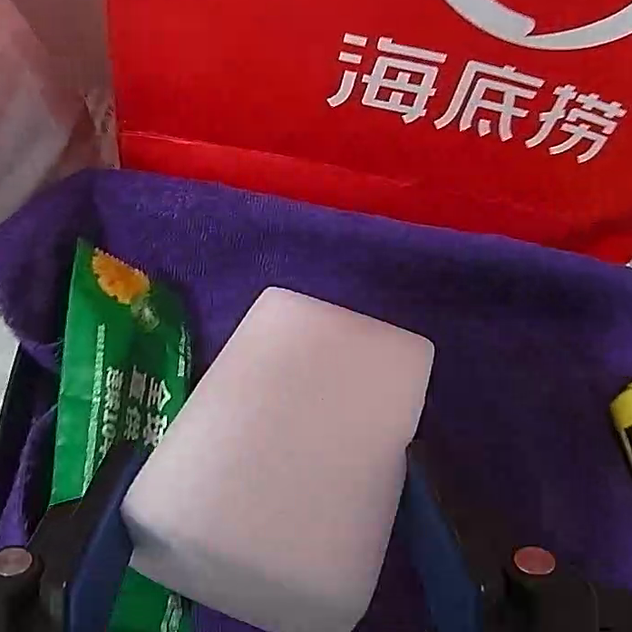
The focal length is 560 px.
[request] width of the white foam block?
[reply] 49 mm.
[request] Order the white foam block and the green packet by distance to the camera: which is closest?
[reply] The white foam block.
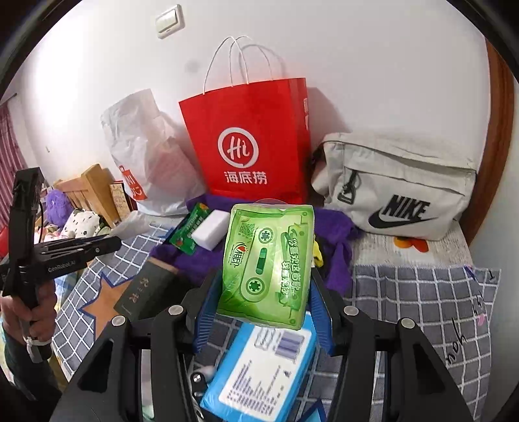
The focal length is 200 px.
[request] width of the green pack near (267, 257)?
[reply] 48 mm.
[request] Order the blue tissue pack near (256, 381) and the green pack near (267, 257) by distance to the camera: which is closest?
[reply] The green pack.
